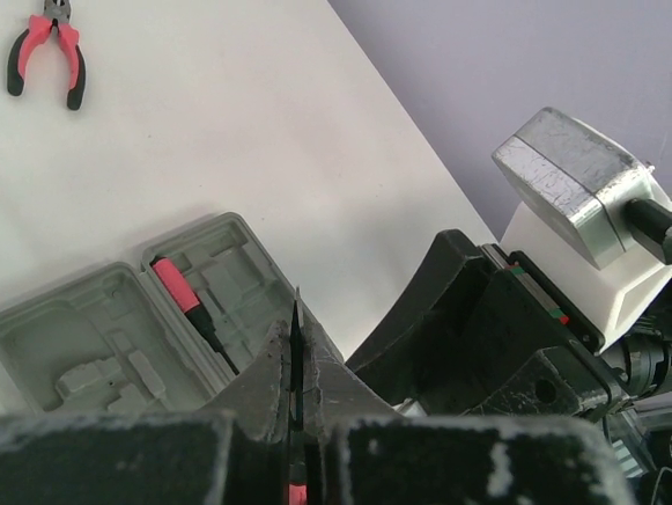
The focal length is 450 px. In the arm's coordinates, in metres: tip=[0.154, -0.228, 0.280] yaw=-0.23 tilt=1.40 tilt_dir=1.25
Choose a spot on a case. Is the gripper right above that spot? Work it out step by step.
Case: at (94, 336)
Where the gripper would land: (138, 446)
Gap right in the image ~ -0.050 m
Gap up in the image ~ 0.084 m
Image right, in the arm's axes = (cos(yaw), sin(yaw)) = (cos(-0.23), sin(-0.23)) = (0.974, -0.228)
Image up, in the arm's axes = (-sin(yaw), cos(yaw)) = (0.228, 0.974)
Move = gap right * image right + gap up * image up = -0.050 * (0.974, -0.228) + 0.084 * (0.228, 0.974) = (-0.030, 0.093) m
Goal = tip + move = (0.154, -0.228) + (-0.030, 0.093) = (0.124, -0.135) m
Distance to move = sqrt((-0.030)**2 + 0.093**2) = 0.098 m
Lined up (within 0.02 m)? 0.098 >= 0.02, so no
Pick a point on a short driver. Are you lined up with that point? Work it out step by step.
Short driver: at (189, 304)
Where the gripper would land: (138, 446)
Gap right in the image ~ 0.020 m
Gap up in the image ~ 0.121 m
Image right, in the arm's axes = (cos(yaw), sin(yaw)) = (cos(-0.23), sin(-0.23)) = (0.974, -0.228)
Image up, in the arm's axes = (-sin(yaw), cos(yaw)) = (0.228, 0.974)
Move = gap right * image right + gap up * image up = 0.020 * (0.974, -0.228) + 0.121 * (0.228, 0.974) = (0.047, 0.113) m
Goal = tip + move = (0.154, -0.228) + (0.047, 0.113) = (0.201, -0.115) m
Distance to move = sqrt(0.047**2 + 0.113**2) = 0.122 m
Lined up (within 0.02 m)? 0.122 >= 0.02, so no
